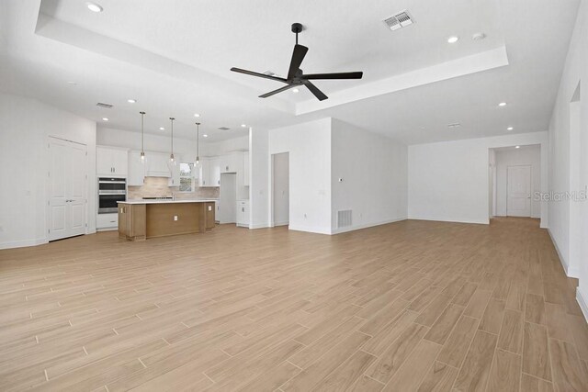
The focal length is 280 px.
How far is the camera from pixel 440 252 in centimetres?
505

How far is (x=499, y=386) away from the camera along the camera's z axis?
1570 millimetres

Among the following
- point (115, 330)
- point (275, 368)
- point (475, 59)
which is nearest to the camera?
point (275, 368)

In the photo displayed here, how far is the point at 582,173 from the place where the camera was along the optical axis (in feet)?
9.04

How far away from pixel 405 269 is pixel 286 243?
2.65 meters

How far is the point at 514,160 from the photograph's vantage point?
1192cm

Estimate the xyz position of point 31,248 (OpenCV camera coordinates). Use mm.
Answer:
(-5192, 1037, 5551)

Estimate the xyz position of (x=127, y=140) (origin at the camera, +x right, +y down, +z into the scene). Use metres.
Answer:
(-5.38, -1.81, 9.05)

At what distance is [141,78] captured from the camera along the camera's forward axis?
4.66m

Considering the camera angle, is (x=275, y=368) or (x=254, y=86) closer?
(x=275, y=368)

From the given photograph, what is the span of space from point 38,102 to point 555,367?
8.71 meters

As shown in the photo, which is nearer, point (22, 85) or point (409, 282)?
point (409, 282)

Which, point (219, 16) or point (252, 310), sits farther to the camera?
point (219, 16)

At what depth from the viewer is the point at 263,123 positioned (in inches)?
313

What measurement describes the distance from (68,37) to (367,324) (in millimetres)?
4885

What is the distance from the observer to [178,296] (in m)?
2.97

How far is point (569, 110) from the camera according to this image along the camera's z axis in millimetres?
3814

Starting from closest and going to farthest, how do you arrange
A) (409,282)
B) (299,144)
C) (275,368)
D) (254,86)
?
1. (275,368)
2. (409,282)
3. (254,86)
4. (299,144)

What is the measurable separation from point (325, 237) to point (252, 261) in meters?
2.78

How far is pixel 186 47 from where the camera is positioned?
417 centimetres

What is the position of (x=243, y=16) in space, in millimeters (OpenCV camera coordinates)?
(-622, -2185, 3420)

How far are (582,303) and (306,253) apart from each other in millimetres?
3421

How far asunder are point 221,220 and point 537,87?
9057 mm
